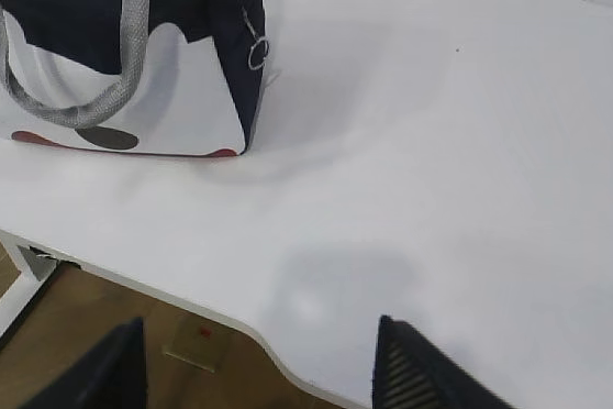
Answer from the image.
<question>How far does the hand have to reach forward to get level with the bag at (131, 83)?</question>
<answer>0.268 m</answer>
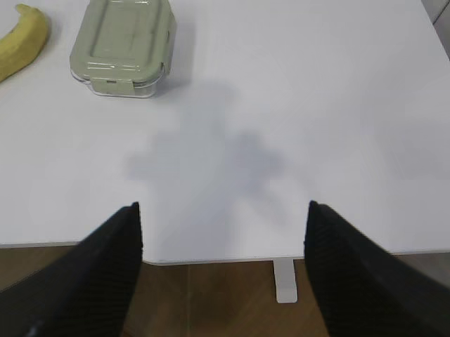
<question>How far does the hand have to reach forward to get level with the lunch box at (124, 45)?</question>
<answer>0.308 m</answer>
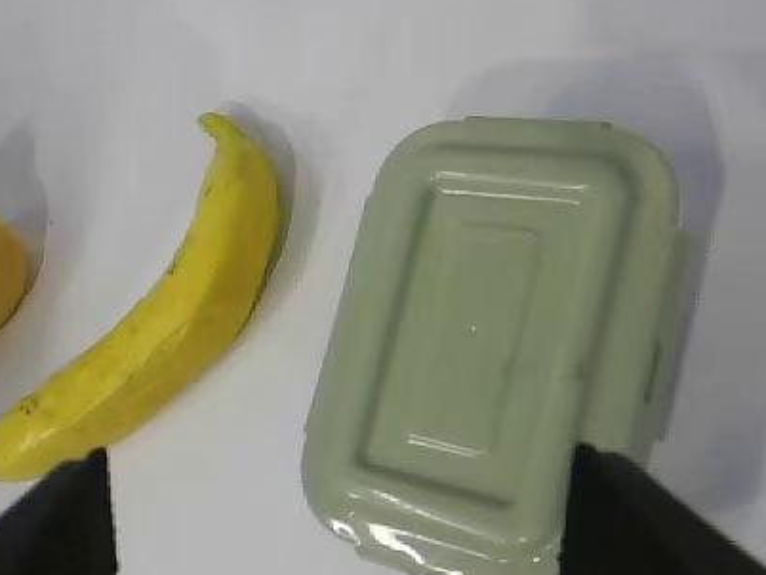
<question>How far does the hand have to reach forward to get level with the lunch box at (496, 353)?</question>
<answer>0.148 m</answer>
